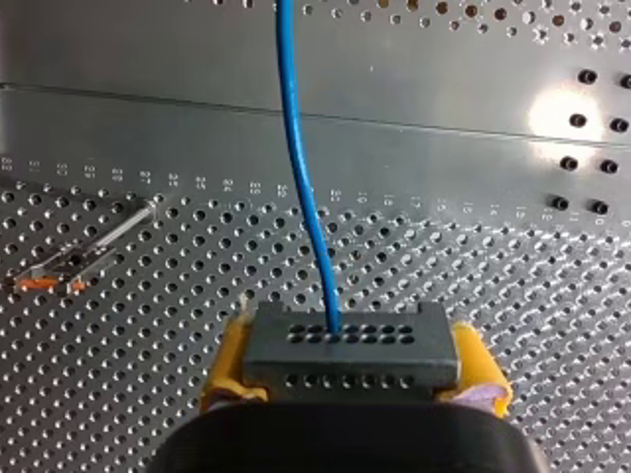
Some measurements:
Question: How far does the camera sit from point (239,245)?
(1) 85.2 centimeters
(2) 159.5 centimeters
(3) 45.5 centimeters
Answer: (3) 45.5 centimeters

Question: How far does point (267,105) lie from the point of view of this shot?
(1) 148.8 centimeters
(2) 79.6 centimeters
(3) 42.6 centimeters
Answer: (3) 42.6 centimeters

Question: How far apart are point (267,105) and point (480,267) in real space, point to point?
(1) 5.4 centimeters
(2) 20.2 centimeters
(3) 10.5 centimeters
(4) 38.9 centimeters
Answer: (2) 20.2 centimeters

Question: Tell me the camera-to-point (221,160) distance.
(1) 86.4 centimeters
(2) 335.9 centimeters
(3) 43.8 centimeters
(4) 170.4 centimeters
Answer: (3) 43.8 centimeters

